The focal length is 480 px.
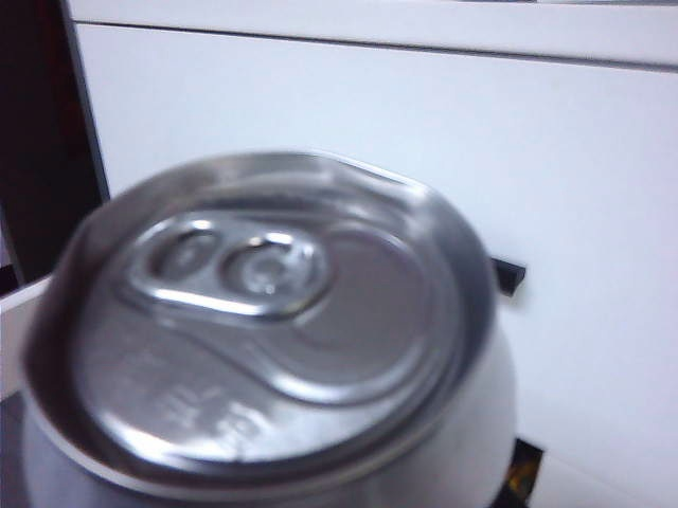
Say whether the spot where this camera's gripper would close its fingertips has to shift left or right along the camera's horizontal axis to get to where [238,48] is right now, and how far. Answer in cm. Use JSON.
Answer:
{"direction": "left", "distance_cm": 5.2}

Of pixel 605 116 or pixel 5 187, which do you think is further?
pixel 5 187

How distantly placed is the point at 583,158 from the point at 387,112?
91mm

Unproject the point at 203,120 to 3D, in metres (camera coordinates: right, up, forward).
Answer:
(-0.094, 0.088, 0.321)

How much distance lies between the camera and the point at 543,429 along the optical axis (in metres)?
0.243

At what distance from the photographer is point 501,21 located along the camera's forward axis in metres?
0.189

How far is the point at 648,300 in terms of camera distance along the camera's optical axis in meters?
0.191

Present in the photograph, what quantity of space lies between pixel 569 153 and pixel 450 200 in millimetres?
56

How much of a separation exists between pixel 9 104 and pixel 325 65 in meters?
1.340

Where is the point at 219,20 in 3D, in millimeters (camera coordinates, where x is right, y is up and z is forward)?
(-73, 134, 281)

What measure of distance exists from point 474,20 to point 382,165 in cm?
7.8

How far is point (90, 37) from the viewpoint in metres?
0.369

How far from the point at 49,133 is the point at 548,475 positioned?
1499 mm

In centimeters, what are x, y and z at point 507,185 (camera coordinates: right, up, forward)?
(7.1, 2.9, 21.0)

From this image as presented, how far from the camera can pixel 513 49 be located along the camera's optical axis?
0.624ft

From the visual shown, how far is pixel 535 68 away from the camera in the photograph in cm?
18.8

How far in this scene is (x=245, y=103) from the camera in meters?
0.292

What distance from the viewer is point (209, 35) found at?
0.954 ft

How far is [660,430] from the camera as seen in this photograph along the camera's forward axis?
207 mm

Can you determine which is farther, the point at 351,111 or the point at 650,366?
the point at 351,111

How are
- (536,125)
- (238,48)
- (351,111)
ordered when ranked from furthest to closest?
(238,48) → (351,111) → (536,125)

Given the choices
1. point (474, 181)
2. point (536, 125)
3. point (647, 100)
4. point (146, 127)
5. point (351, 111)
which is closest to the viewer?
point (647, 100)

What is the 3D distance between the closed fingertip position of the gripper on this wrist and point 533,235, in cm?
15.4

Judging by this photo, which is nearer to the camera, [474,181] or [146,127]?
[474,181]

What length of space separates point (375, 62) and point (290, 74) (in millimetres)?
56

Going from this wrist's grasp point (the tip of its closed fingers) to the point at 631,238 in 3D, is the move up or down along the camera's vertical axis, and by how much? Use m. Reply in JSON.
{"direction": "up", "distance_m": 0.042}

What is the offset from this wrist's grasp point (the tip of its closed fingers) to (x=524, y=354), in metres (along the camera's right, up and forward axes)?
(0.096, -0.012, 0.139)
